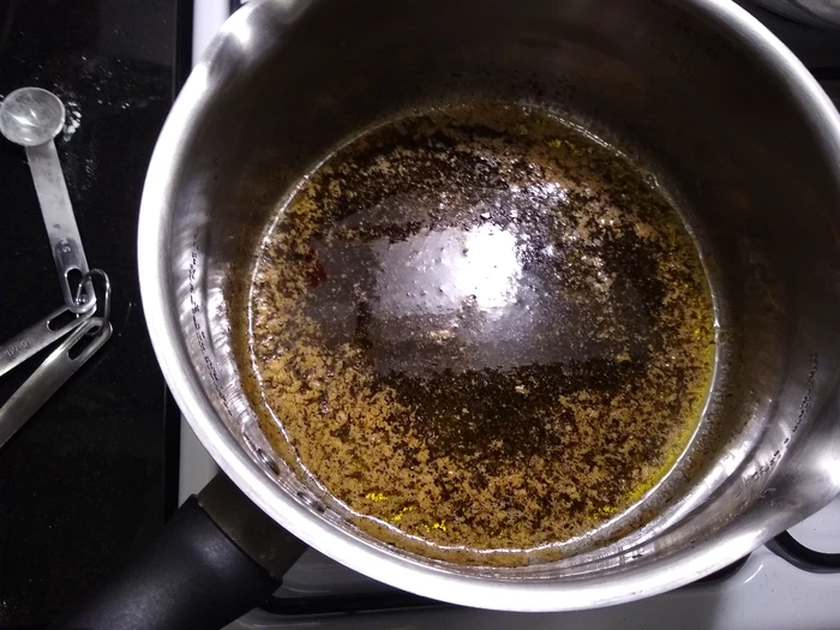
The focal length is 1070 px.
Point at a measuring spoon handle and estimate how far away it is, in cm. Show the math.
Location: (59, 221)
Edge pixels: (40, 144), (81, 312)
Apparent size = √((81 - 40)² + (312 - 144)²) = 173 px
Real size ≈ 5.7 cm
Distance from the camera = focal length · real size / apparent size = 1070 · 5.7 / 173 = 35.3 cm
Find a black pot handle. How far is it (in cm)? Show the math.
Location: (197, 568)
Edge pixels: (51, 628), (279, 527)
Apparent size = √((279 - 51)² + (628 - 527)²) = 249 px
Real size ≈ 6.6 cm
Distance from the camera = focal length · real size / apparent size = 1070 · 6.6 / 249 = 28.4 cm
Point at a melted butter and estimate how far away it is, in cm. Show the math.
Location: (481, 330)
Edge pixels: (251, 291), (712, 370)
Apparent size = √((712 - 251)² + (370 - 291)²) = 468 px
Real size ≈ 16.9 cm
Distance from the camera = focal length · real size / apparent size = 1070 · 16.9 / 468 = 38.6 cm
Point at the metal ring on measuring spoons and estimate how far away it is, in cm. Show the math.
Location: (106, 292)
Edge pixels: (88, 271), (109, 321)
Apparent size = √((109 - 88)² + (321 - 271)²) = 54 px
Real size ≈ 1.7 cm
Distance from the camera = focal length · real size / apparent size = 1070 · 1.7 / 54 = 33.7 cm
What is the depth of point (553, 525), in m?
0.360
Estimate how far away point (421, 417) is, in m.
0.371
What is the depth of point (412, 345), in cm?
38.0
